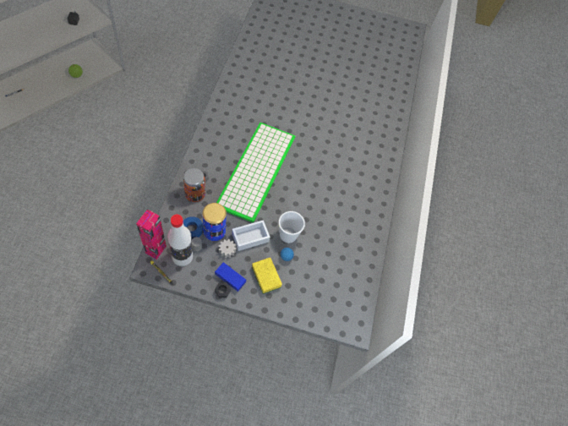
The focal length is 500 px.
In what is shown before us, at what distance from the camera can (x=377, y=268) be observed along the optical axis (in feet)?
4.87

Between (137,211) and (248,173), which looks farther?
(137,211)

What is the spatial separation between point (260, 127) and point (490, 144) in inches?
59.05

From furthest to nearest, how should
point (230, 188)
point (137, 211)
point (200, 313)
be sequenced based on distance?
point (137, 211) → point (200, 313) → point (230, 188)

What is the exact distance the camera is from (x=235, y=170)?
157.5 cm

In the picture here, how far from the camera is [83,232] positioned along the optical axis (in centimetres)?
212.7

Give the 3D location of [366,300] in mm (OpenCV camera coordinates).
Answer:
(235, 251, 1433)

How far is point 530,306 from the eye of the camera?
2209 millimetres

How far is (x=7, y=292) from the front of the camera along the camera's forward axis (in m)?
1.97

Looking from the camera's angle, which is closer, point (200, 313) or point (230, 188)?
point (230, 188)

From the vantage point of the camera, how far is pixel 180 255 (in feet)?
4.43

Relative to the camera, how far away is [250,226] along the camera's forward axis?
4.826ft

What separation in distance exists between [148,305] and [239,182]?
0.78 metres

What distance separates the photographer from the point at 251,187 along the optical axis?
1549 millimetres

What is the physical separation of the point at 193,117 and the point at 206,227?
123.3 centimetres

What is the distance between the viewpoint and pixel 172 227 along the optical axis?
124.6 cm

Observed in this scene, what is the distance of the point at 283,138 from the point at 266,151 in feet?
0.27

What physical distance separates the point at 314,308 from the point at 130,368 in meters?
0.89

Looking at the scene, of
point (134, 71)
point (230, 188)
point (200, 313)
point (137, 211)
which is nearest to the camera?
point (230, 188)

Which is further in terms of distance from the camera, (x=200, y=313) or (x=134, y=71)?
(x=134, y=71)

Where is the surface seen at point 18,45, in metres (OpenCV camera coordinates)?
(-1.181, -0.746, 2.164)

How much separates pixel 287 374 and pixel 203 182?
90.9cm

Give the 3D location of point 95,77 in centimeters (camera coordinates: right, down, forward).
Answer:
(-97.2, -69.7, 251.8)
